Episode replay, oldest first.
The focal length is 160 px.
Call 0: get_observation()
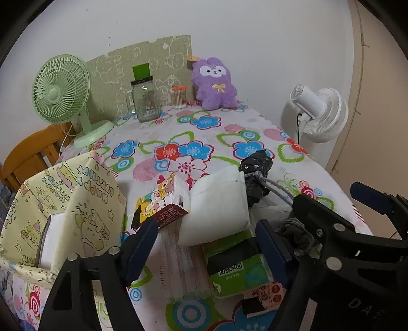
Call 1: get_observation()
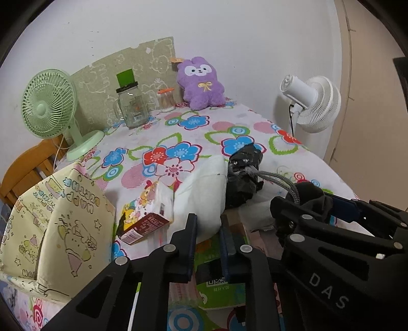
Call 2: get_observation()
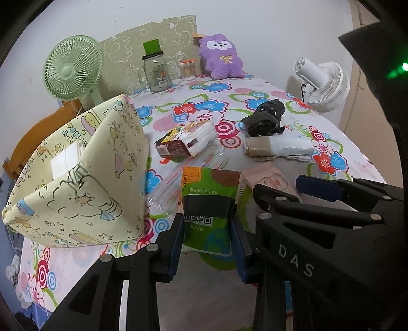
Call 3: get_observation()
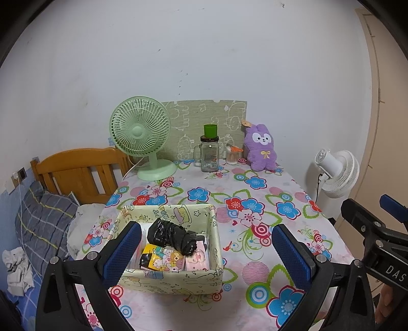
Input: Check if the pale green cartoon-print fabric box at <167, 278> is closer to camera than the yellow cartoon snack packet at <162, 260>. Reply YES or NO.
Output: YES
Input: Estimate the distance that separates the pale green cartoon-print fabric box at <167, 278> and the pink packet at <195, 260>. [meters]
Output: Best guess: 0.083 metres.
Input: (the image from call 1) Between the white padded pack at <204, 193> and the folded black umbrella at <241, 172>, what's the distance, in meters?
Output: Around 0.068 metres, point to point.
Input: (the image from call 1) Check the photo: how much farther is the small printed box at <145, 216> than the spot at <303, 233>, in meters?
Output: The gap is 0.063 metres.
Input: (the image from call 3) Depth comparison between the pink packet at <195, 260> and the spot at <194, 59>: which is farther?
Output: The spot at <194, 59>.
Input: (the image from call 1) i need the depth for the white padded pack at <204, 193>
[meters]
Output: It's 0.129 metres away.
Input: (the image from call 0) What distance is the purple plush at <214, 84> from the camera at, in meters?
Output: About 0.433 metres from the camera.
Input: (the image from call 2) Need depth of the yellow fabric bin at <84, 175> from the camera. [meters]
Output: Estimated at 0.071 metres.
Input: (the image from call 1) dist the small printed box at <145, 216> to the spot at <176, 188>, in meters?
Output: Approximately 0.094 metres.
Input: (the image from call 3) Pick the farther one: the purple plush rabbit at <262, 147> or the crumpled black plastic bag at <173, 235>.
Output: The purple plush rabbit.
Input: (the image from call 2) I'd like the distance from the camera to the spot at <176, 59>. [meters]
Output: Approximately 0.483 metres.
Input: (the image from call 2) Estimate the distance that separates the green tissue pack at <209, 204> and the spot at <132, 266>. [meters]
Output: About 0.072 metres, straight-line.
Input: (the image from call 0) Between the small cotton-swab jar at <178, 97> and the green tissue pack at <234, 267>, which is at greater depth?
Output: It's the small cotton-swab jar.
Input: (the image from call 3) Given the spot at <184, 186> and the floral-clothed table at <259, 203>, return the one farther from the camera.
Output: The spot at <184, 186>, by depth.
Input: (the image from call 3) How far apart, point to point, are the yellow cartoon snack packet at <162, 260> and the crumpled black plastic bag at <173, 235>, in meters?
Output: I get 0.047 metres.
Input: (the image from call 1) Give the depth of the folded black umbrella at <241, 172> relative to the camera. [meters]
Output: The folded black umbrella at <241, 172> sits about 0.179 metres away.
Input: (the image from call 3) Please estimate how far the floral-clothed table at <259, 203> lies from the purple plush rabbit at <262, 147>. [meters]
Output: That's roughly 0.274 metres.
